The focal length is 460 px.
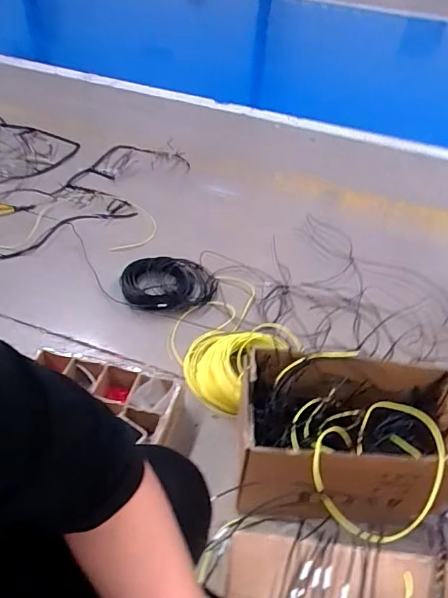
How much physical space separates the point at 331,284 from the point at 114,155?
95.1 centimetres

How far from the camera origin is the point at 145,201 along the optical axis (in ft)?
5.218

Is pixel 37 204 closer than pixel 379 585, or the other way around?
pixel 379 585

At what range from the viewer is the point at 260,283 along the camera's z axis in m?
1.344

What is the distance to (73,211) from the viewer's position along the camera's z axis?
4.935 ft

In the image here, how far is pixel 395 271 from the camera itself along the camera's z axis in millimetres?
1433

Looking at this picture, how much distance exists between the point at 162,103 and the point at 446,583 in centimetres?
227.8

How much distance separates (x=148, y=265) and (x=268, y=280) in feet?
1.172

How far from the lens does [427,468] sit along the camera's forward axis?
0.760m

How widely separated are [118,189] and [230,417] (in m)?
0.972

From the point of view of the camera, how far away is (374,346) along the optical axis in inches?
48.45

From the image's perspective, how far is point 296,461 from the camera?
0.703 metres

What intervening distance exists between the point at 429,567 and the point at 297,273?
984mm

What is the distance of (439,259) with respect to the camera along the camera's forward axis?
154.6 centimetres

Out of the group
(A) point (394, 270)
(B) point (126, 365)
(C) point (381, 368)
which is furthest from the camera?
(A) point (394, 270)

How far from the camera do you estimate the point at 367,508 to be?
2.714 ft

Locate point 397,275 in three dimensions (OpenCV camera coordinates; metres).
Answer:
(0.540, -0.074, 1.419)

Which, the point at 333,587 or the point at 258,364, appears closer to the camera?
the point at 333,587

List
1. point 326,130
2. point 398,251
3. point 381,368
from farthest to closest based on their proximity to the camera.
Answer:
point 326,130 → point 398,251 → point 381,368

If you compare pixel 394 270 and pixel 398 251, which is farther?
pixel 398 251

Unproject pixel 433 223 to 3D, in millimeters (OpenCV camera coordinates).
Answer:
(738, -265, 1606)

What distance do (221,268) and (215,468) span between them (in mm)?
608

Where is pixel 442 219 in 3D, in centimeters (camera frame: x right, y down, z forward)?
(76.6, -27.8, 159.8)
